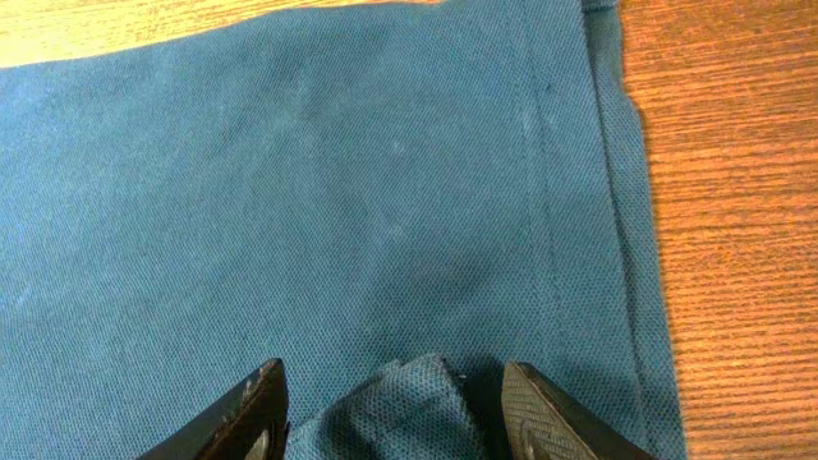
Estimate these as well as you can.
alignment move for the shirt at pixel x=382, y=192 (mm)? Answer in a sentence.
Move the gripper 8mm left and 25mm up.
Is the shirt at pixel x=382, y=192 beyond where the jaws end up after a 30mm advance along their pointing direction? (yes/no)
Yes
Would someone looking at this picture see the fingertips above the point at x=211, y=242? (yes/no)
No.
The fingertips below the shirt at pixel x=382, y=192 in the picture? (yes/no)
Yes.
